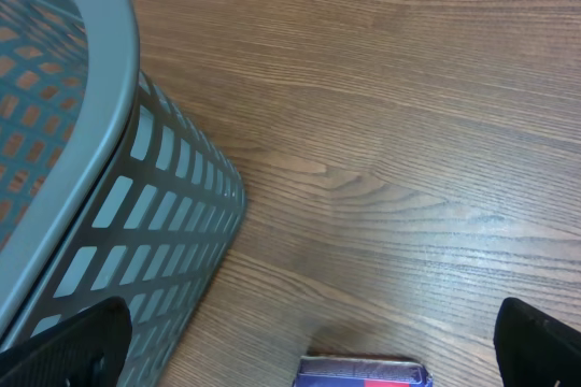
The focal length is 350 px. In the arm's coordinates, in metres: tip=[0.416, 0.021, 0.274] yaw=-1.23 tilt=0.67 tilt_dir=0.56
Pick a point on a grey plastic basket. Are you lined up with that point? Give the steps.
Grey plastic basket: pixel (96, 165)
Going straight down, the gripper lands at: (350, 277)
Error right in the image ≈ -0.077 m
Error up in the image ≈ 0.047 m
Image right, in the arm's axes = (cos(yaw), sin(yaw)) = (cos(-1.23), sin(-1.23)) = (0.334, -0.942)
Image up, in the arm's axes = (-sin(yaw), cos(yaw)) = (0.942, 0.334)
Move = error right * image right + error up * image up = -0.077 * (0.334, -0.942) + 0.047 * (0.942, 0.334) = (0.019, 0.088) m
New position = tip + move = (0.416, 0.021) + (0.019, 0.088) = (0.435, 0.109) m
Distance to move = sqrt(0.019^2 + 0.088^2) = 0.090 m
Lined up (within 0.02 m)? 0.090 >= 0.02, so no
